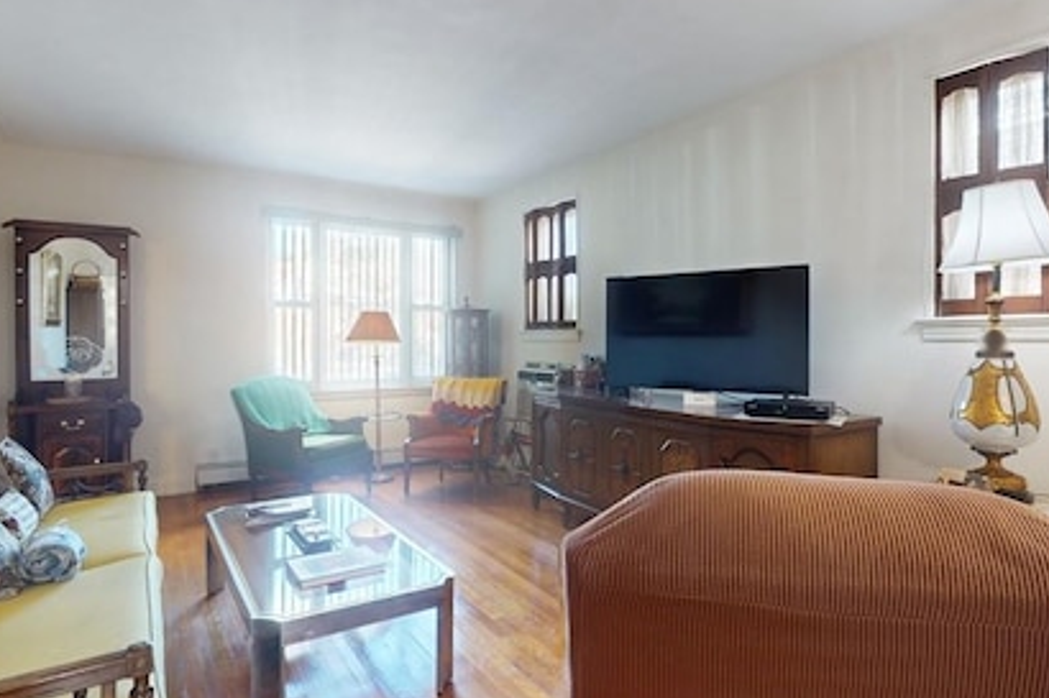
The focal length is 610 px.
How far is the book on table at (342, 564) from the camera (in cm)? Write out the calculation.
Edge pixels: (288, 575), (385, 556)
Actual size ≈ 35.1 cm
Size in the image = √((385 − 288)² + (575 − 556)²) = 99 px
Depth = focal length × actual size / size in the image = 610 × 35.1 / 99 = 216.3 cm
